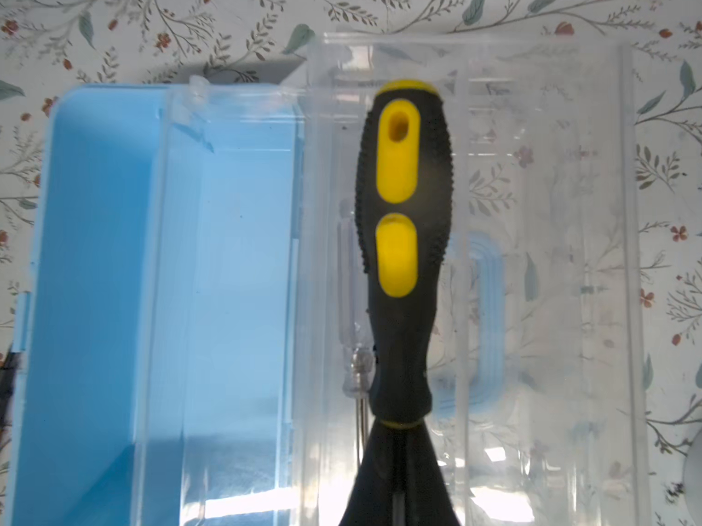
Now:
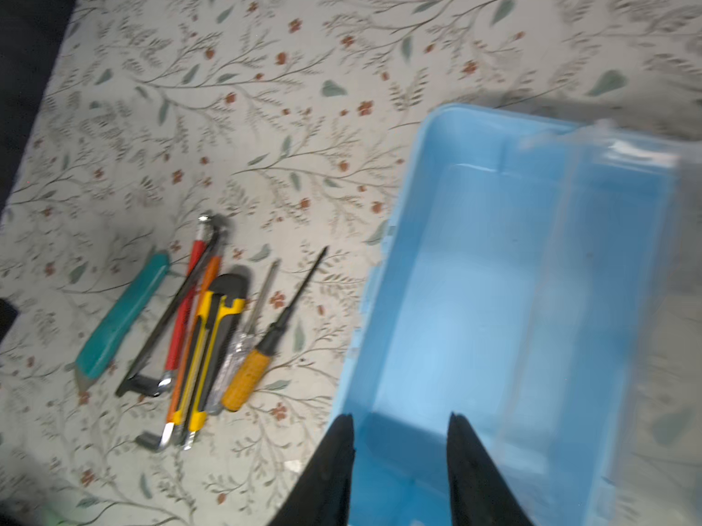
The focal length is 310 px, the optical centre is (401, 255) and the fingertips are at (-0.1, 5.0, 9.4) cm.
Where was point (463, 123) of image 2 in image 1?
[101, 106]
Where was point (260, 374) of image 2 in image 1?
out of view
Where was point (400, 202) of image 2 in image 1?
[40, 212]
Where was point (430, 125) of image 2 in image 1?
[57, 117]
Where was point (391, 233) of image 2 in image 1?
[36, 251]
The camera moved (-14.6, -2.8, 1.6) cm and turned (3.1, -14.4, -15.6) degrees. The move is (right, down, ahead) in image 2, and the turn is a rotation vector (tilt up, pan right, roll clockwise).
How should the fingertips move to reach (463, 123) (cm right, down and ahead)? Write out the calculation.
Match in image 1: (101, 106)
Lens distortion: small
Corrected for the turn = (101, 106) rotated by (-3.1, 14.4, 15.6) degrees = (266, 96)
Disparity in x = 266 - 463 = -197 px
Pixels from centre = 266 - 401 = -135 px
Depth = (focal length × move right - pixels from centre × move ahead) / disparity = (310 × (-14.6) - (-135) × 1.6) / (-197) = (-4526 - (-216)) / (-197) = -4310 / (-197) = 21.9 cm
Right of the camera ≈ 4.4 cm
Down from the camera ≈ -8.7 cm
From the fingertips = (right, down, depth) - fingertips = (4.4, -8.7, 21.9) - (-0.1, 5.0, 9.4) = (4.5, -13.7, 12.5) cm
Is that point where the fingertips would close? no
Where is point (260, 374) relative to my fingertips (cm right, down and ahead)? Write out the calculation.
Match in image 1: out of view, so can't triangulate
Estimated depth ≈ 28.5 cm
Right of the camera ≈ -12.9 cm
Down from the camera ≈ 10.2 cm
From the fingertips = (right, down, depth) - fingertips = (-12.9, 10.2, 28.5) - (-0.1, 5.0, 9.4) = (-12.8, 5.2, 19.1) cm
Is that point where the fingertips would close? no
